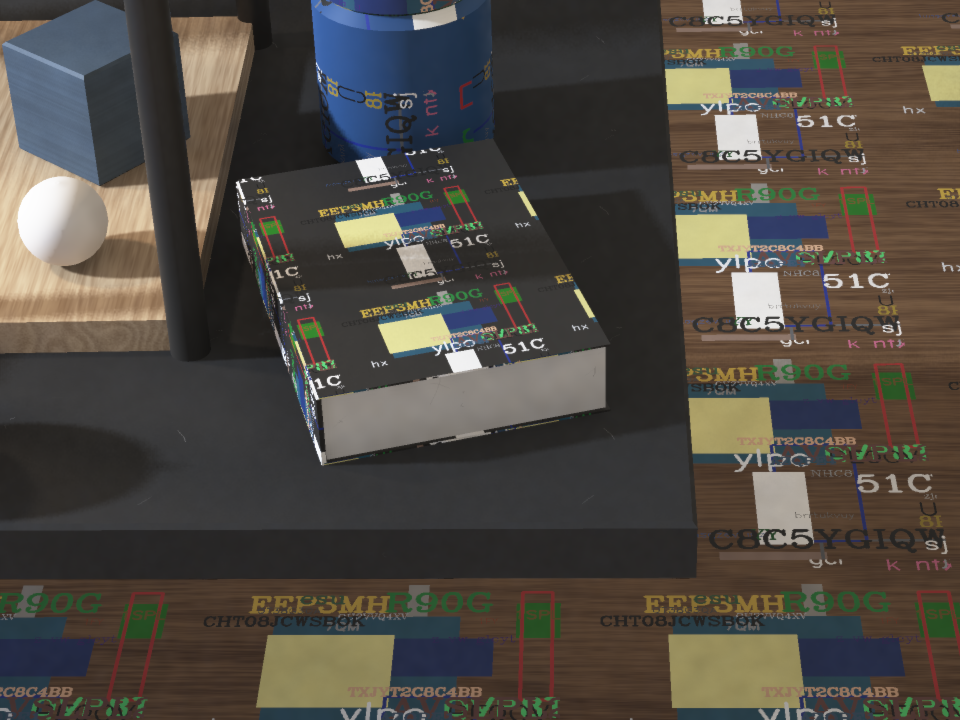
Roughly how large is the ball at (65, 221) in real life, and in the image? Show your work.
Actual span ≈ 4.0 cm
Edge pixels: (18, 221), (107, 221)
Span in pixels = 107 - 18 = 89 px
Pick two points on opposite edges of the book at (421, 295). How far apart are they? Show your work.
Actual span ≈ 13.4 cm
Edge pixels: (272, 324), (566, 268)
Span in pixels = sqrt((566 - 272)^2 + (324 - 268)^2) = 299 px
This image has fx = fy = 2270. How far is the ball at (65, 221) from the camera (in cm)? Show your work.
Depth = focal length * actual span / span in pixels = 2270 * 4.0 / 89 = 102.0 cm
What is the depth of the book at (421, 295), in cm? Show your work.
Depth = focal length * actual span / span in pixels = 2270 * 13.4 / 299 = 101.7 cm
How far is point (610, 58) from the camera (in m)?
1.246
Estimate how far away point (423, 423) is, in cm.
95.7
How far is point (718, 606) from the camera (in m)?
1.922
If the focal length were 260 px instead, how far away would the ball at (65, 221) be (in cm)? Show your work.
Depth = focal length * actual span / span in pixels = 260 * 4.0 / 89 = 11.7 cm
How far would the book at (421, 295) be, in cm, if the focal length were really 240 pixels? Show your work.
Depth = focal length * actual span / span in pixels = 240 * 13.4 / 299 = 10.8 cm
